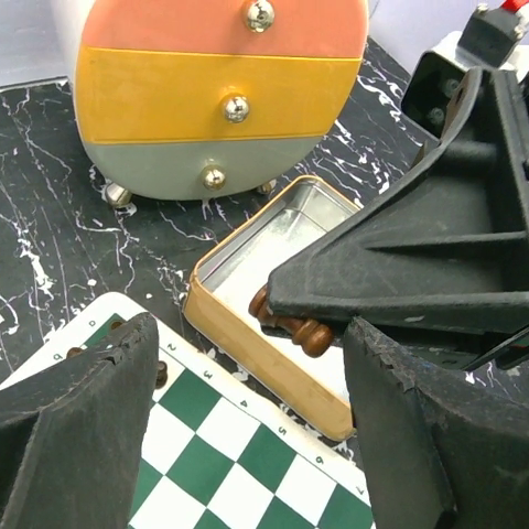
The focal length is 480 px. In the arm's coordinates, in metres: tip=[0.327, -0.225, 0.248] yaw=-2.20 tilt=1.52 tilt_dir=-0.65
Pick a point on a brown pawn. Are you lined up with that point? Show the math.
Brown pawn: pixel (312, 335)
Spot straight below the gripper: (249, 325)
Gap right in the image ≈ 0.018 m
Gap up in the image ≈ -0.004 m
Image right, in the arm's axes = (cos(yaw), sin(yaw)) = (cos(-2.20), sin(-2.20)) = (-0.589, -0.808)
Image up, in the arm's axes = (-sin(yaw), cos(yaw)) = (0.808, -0.589)
Move = gap right × image right + gap up × image up = 0.018 × (-0.589, -0.808) + (-0.004) × (0.808, -0.589) = (-0.014, -0.012) m
New position = tip + move = (0.327, -0.225) + (-0.014, -0.012) = (0.313, -0.237) m
Length of the move = √((-0.014)² + (-0.012)²) = 0.018 m
Lined up (within 0.02 m)? 0.018 < 0.02, so yes
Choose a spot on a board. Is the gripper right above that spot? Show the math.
Board: pixel (237, 471)
Spot straight below the gripper: (249, 325)
Gap right in the image ≈ 0.057 m (as if seen from straight overhead; perspective puts the point's pixel left of the landing spot)
Gap up in the image ≈ 0.014 m (as if seen from straight overhead; perspective puts the point's pixel below the landing spot)
Image right, in the arm's axes = (cos(yaw), sin(yaw)) = (cos(-2.20), sin(-2.20)) = (-0.589, -0.808)
Image up, in the arm's axes = (-sin(yaw), cos(yaw)) = (0.808, -0.589)
Move = gap right × image right + gap up × image up = 0.057 × (-0.589, -0.808) + 0.014 × (0.808, -0.589) = (-0.022, -0.054) m
New position = tip + move = (0.327, -0.225) + (-0.022, -0.054) = (0.305, -0.279) m
Length of the move = √((-0.022)² + (-0.054)²) = 0.058 m
Lined up (within 0.02 m)? 0.058 ≥ 0.02, so no
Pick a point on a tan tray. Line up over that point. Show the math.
Tan tray: pixel (309, 208)
Spot straight below the gripper: (249, 325)
Gap right in the image ≈ 0.122 m
Gap up in the image ≈ 0.274 m
Image right, in the arm's axes = (cos(yaw), sin(yaw)) = (cos(-2.20), sin(-2.20)) = (-0.589, -0.808)
Image up, in the arm's axes = (-sin(yaw), cos(yaw)) = (0.808, -0.589)
Move = gap right × image right + gap up × image up = 0.122 × (-0.589, -0.808) + 0.274 × (0.808, -0.589) = (0.150, -0.260) m
New position = tip + move = (0.327, -0.225) + (0.150, -0.260) = (0.477, -0.485) m
Length of the move = √(0.150² + (-0.260)²) = 0.300 m
Lined up to begin with (within 0.02 m)? 0.300 ≥ 0.02, so no
